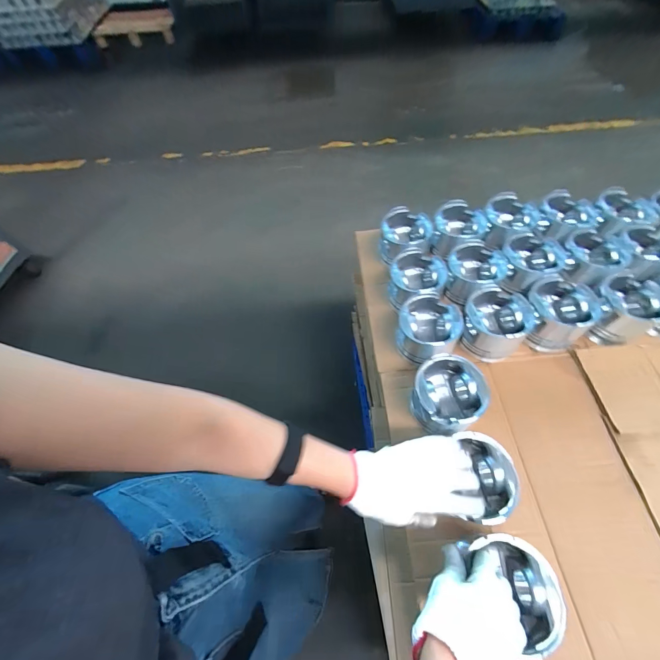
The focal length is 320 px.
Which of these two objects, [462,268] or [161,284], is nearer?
[462,268]

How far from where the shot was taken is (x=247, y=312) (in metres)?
2.027

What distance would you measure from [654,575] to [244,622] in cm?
56.2

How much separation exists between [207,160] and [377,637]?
2.852m

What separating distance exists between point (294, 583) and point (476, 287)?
0.726 meters

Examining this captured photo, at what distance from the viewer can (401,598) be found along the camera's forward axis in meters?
0.529

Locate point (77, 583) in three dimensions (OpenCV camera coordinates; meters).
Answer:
(-0.135, 0.135, 0.168)

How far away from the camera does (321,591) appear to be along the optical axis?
83.8 centimetres

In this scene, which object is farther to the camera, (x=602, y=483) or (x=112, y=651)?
(x=602, y=483)

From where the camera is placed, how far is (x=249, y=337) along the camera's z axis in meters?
2.053

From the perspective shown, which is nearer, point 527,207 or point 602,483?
point 602,483

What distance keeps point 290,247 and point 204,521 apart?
1884 mm

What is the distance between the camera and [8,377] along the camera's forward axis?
0.203 m

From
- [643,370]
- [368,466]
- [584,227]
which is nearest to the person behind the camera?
[368,466]

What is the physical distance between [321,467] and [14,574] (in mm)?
265

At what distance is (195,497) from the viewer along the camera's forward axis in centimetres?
48.8

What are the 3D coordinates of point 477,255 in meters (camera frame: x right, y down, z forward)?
(0.314, -0.159, 0.673)

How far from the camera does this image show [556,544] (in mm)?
467

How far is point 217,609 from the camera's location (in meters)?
0.362

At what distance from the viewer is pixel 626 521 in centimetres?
46.1

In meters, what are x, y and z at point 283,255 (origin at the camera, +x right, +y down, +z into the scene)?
(-0.318, -0.510, 2.156)

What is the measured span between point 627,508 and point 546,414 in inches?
6.17

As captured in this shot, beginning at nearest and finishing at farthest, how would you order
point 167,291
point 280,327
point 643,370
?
point 643,370 < point 280,327 < point 167,291
